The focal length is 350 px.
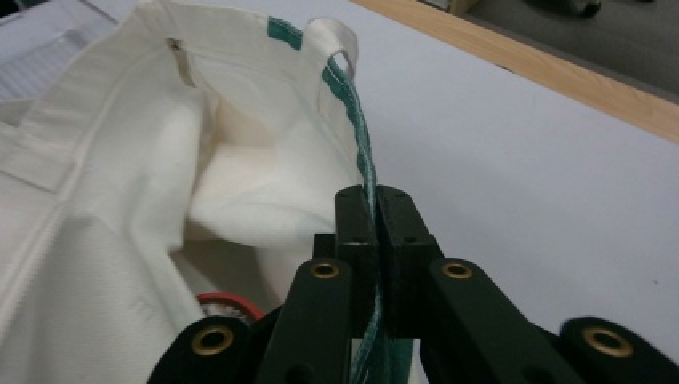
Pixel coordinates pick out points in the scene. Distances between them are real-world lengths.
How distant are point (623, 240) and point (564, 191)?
2.20 inches

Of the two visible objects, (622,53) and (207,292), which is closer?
(207,292)

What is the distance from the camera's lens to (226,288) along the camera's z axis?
250mm

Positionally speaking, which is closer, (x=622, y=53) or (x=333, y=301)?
(x=333, y=301)

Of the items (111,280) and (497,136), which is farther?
(497,136)

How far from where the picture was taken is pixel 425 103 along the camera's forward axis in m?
0.361

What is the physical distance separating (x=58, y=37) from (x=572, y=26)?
1760 millimetres

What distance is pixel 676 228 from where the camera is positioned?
0.909ft

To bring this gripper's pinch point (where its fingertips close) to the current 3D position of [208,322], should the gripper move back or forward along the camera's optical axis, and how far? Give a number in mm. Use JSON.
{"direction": "back", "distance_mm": 53}

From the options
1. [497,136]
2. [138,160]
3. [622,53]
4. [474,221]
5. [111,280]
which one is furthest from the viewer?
[622,53]

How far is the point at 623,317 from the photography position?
0.786 feet

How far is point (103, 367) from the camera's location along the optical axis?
18.9cm

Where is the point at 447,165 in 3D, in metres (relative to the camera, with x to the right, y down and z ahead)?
(0.099, -0.024, 0.316)

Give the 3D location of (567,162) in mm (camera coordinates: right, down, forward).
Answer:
(209, -27, 316)

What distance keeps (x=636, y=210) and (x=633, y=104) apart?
0.169 m

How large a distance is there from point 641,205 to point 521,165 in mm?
98

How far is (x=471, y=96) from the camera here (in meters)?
0.366

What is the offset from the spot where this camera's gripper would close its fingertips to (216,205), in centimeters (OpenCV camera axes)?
(-8.8, 0.3, 11.4)

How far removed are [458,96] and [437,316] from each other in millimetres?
342

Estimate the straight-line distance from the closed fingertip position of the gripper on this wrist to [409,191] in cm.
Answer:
19.6

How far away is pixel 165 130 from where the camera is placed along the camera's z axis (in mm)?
229

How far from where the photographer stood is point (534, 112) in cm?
35.2

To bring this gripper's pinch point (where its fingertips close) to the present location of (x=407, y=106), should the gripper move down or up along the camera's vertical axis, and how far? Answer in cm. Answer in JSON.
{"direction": "up", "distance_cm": 9.4}

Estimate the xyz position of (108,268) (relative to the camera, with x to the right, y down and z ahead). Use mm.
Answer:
(-136, 45, 204)

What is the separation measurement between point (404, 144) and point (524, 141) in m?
0.115

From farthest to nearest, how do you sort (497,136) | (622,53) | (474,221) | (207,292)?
1. (622,53)
2. (497,136)
3. (474,221)
4. (207,292)

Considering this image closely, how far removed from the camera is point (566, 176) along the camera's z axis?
30.7 centimetres
